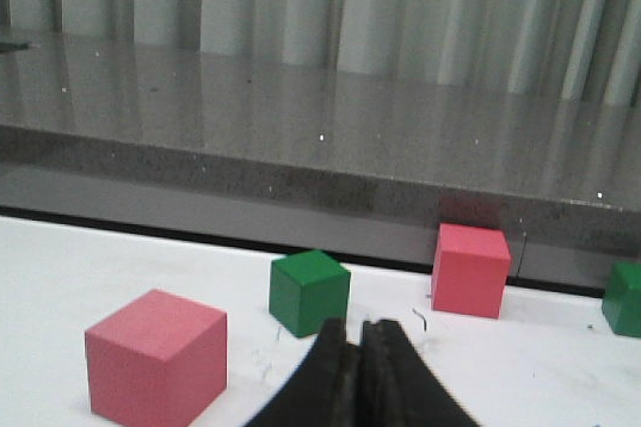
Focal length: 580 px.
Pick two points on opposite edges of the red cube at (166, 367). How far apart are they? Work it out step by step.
True size ≈ 9.2 cm
Endpoints: (85, 341), (224, 386)
Size in the image = √((224 − 85)² + (386 − 341)²) = 146 px
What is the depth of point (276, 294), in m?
0.477
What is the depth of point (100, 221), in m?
0.615
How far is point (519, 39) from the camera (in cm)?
110.0
